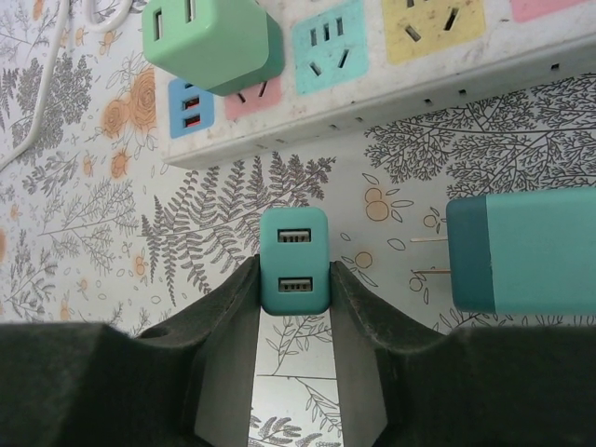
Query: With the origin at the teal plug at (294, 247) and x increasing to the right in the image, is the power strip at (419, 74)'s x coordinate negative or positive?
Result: positive
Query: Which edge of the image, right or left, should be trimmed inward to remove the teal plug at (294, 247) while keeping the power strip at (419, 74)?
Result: left
